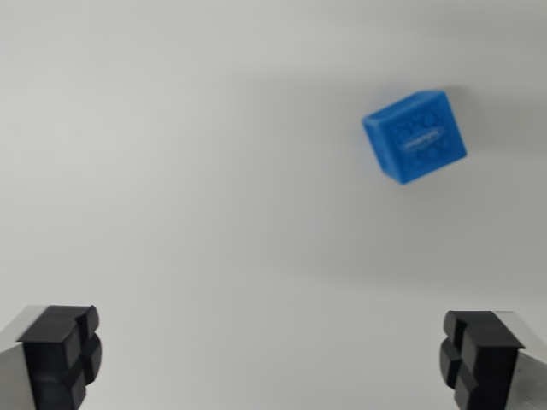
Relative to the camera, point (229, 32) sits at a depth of 35.3 centimetres.
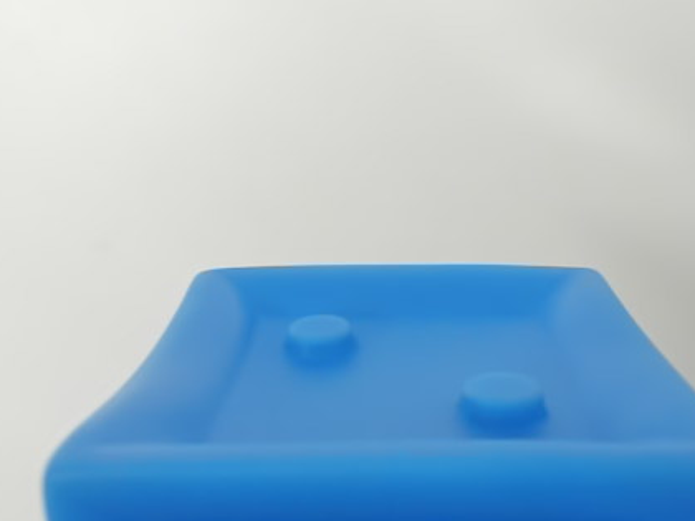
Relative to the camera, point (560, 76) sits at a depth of 23.5 centimetres.
